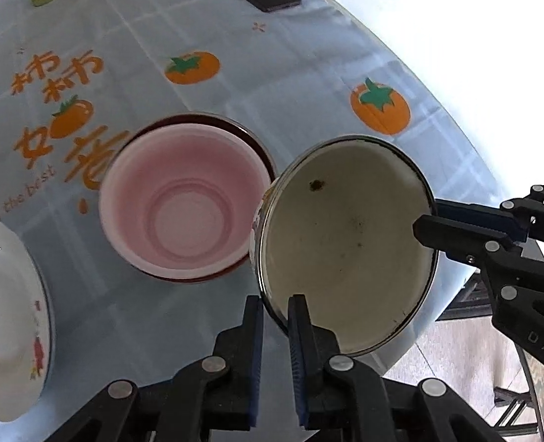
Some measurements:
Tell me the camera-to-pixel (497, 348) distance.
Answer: around 42.9 inches
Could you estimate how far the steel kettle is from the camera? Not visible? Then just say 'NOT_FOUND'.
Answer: NOT_FOUND
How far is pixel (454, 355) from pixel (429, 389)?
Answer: around 52.5 inches
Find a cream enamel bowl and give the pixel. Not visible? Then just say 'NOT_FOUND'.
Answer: (347, 241)
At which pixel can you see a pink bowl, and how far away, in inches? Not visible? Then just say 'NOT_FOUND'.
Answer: (182, 201), 9.5 inches
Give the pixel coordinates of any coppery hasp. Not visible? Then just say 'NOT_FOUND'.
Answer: NOT_FOUND
